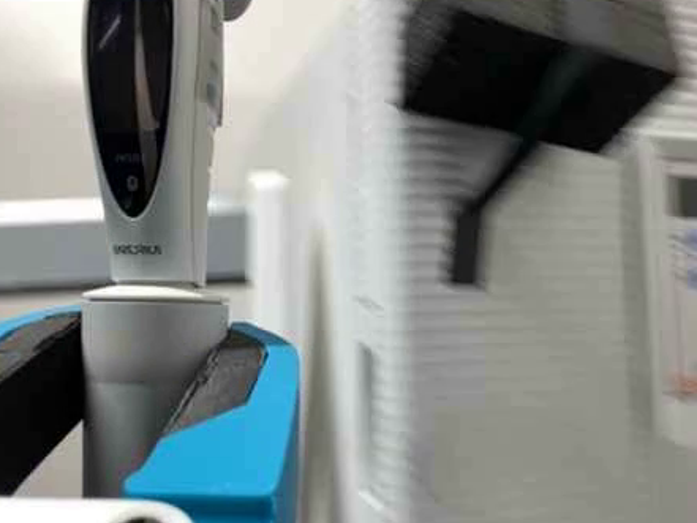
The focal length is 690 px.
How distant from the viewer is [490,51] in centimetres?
25.6

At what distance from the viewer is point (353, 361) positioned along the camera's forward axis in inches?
13.27

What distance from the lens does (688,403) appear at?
0.33m

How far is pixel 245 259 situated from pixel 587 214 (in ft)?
0.57

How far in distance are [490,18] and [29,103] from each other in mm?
1005

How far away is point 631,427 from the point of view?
323mm

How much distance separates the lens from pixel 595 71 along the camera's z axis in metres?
0.26

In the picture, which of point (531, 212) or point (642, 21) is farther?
point (531, 212)

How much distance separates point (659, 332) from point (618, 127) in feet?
0.35

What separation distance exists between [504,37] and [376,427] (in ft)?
0.56

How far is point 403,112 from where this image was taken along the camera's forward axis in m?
0.30

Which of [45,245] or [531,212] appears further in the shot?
[45,245]

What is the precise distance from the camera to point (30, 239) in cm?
36.9

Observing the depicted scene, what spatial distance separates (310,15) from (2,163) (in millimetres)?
513

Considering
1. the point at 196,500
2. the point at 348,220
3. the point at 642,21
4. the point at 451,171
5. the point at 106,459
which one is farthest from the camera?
the point at 348,220

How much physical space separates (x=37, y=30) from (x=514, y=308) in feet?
3.38

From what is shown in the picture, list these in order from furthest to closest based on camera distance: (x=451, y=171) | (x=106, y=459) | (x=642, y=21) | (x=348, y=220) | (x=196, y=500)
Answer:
(x=348, y=220) > (x=451, y=171) > (x=642, y=21) > (x=106, y=459) > (x=196, y=500)

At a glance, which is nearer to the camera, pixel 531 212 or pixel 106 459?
pixel 106 459

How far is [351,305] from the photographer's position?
34.0 cm

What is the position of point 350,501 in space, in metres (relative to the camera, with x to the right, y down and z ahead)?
(0.001, 0.119, 0.338)

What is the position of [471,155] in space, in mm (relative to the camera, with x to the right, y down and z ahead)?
(56, -48, 311)

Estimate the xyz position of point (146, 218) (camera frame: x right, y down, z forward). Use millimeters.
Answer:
(-36, -8, 125)

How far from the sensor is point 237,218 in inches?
14.80
